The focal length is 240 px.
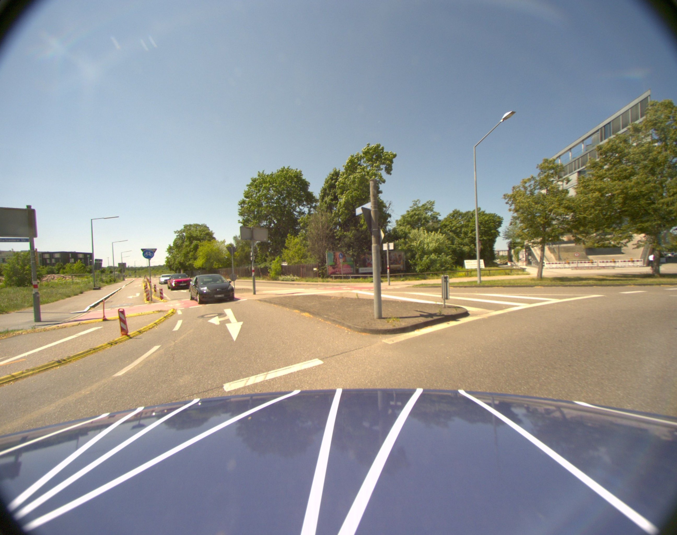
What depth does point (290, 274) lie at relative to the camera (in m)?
29.7

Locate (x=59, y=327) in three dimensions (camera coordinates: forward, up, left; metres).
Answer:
(8.86, -2.13, 10.46)

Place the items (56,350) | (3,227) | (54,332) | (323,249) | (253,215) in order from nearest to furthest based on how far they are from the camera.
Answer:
(56,350) → (54,332) → (3,227) → (323,249) → (253,215)

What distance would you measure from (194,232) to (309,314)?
61.0 metres

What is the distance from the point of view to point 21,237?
9040 mm

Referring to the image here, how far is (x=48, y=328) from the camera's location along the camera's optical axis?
8.66 m

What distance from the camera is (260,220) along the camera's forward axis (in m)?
40.5

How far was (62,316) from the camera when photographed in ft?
36.2

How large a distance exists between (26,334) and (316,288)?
1409 cm

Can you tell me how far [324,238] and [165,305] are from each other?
55.1ft

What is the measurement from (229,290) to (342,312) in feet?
24.2

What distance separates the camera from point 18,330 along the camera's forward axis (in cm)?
854

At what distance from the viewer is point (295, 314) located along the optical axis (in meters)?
8.54

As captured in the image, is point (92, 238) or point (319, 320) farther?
point (92, 238)

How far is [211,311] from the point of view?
10171 mm

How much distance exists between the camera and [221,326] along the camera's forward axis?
24.3 feet

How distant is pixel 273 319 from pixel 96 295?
21934 mm

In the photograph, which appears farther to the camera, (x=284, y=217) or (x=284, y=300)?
(x=284, y=217)

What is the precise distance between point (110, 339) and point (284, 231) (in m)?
48.5

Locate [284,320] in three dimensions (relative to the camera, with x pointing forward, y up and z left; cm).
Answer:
(782, -165, 182)

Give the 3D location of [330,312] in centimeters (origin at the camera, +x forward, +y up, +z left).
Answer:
(806, -142, 31)

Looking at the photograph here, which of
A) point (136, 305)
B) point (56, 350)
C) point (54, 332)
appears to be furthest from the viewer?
point (136, 305)

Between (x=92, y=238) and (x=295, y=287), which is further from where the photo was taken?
(x=92, y=238)
